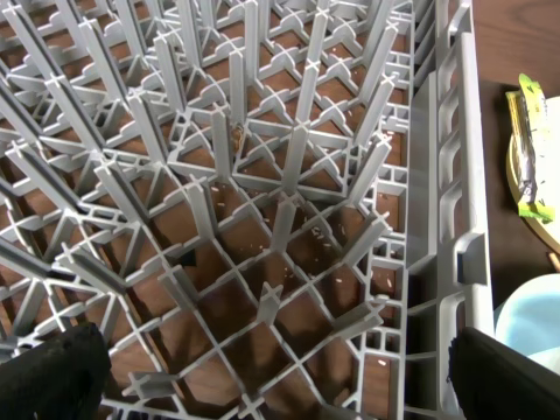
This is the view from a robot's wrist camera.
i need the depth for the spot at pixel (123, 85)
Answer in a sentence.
The distance between the lens and the spot at pixel (123, 85) is 13 inches.
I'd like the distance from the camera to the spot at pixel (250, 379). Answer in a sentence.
In this image, the depth of the spot at pixel (250, 379) is roughly 10 inches.
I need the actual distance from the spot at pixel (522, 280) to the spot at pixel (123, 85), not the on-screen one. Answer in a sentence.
Measured in 3D, the distance from the spot at pixel (522, 280) to the spot at pixel (123, 85) is 14 inches.
